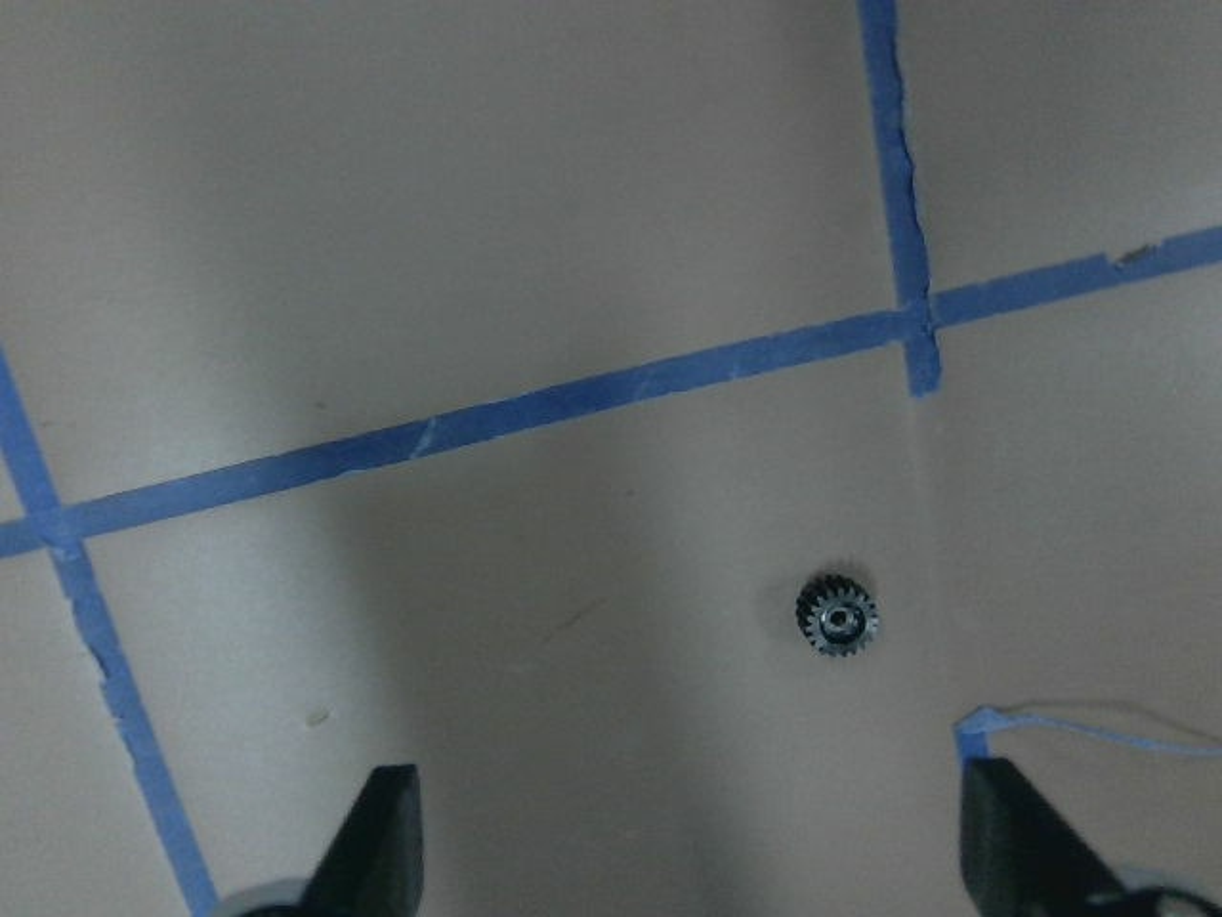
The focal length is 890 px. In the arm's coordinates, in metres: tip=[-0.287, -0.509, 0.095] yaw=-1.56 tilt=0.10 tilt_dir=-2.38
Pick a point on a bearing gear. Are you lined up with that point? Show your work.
Bearing gear: at (837, 616)
Spot straight below the gripper: (637, 596)
Gap right in the picture: about 0.059 m
Gap up in the picture: about -0.008 m
Picture right, in the arm's axes = (cos(yaw), sin(yaw)) = (cos(-1.56), sin(-1.56)) = (0.011, -1.000)
Picture up, in the arm's axes = (-sin(yaw), cos(yaw)) = (1.000, 0.011)
Move = gap right * picture right + gap up * picture up = 0.059 * (0.011, -1.000) + (-0.008) * (1.000, 0.011) = (-0.007, -0.059) m
Goal = tip + move = (-0.287, -0.509) + (-0.007, -0.059) = (-0.294, -0.568) m
Length of the move = sqrt((-0.007)^2 + (-0.059)^2) = 0.059 m
Lined up (within 0.02 m)? 0.059 >= 0.02, so no
